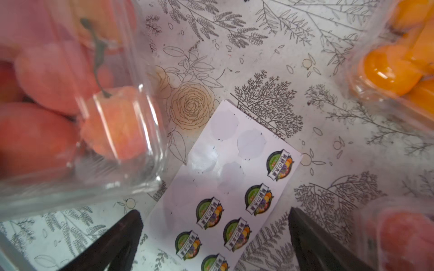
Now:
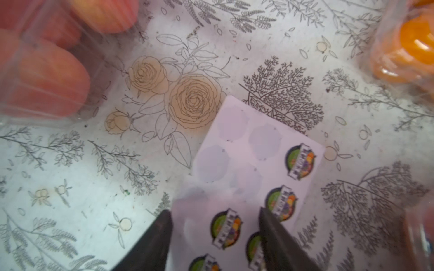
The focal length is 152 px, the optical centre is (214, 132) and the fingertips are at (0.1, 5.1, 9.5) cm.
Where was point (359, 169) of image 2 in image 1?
[330, 175]
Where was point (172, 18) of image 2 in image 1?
[177, 32]
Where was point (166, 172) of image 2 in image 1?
[165, 164]
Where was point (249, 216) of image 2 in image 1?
[230, 205]
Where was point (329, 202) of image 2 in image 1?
[300, 201]
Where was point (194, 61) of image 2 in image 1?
[193, 72]
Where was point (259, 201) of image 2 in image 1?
[240, 194]
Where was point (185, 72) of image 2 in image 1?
[185, 80]
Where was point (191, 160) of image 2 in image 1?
[185, 155]
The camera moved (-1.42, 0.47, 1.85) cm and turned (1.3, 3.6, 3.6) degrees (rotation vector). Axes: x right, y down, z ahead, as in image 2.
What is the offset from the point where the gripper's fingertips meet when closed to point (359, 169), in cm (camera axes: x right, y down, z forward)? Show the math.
In image 1: (330, 175)
Lens distortion: small
Without the rotation = (330, 175) rotated by (-1.3, -3.6, -3.6) degrees = (319, 170)
Disparity in x = 319 − 359 = -40 px
Pixels from centre = 319 − 214 = 105 px
Depth = (focal length × move right − pixels from centre × move ahead) / disparity = (152 × (-1.42) − 105 × 1.85) / (-40) = (-215.84 − 194.25) / (-40) = -410.09 / (-40) = 10.3 cm
Right of the camera ≈ 9.8 cm
Down from the camera ≈ 2.3 cm
From the fingertips = (right, down, depth) − fingertips = (9.8, 2.3, 10.3) − (0.1, 5.1, 9.5) = (9.7, -2.8, 0.8) cm
If I closed now, would that point be between the fingertips? no
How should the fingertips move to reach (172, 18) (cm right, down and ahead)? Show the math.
In image 1: (177, 32)
Lens distortion: small
Without the rotation = (177, 32) rotated by (-1.3, -3.6, -3.6) degrees = (161, 38)
Disparity in y = 38 − 18 = 20 px
Pixels from centre = 38 − 132 = -94 px
Depth = (focal length × move down − pixels from centre × move ahead) / disparity = (152 × 0.47 − (-94) × 1.85) / 20 = (71.44 − (-173.9)) / 20 = 245.34 / 20 = 12.3 cm
Right of the camera ≈ -3.3 cm
Down from the camera ≈ -8.7 cm
From the fingertips = (right, down, depth) − fingertips = (-3.3, -8.7, 12.3) − (0.1, 5.1, 9.5) = (-3.4, -13.8, 2.8) cm
If I closed now, would that point be between the fingertips? no
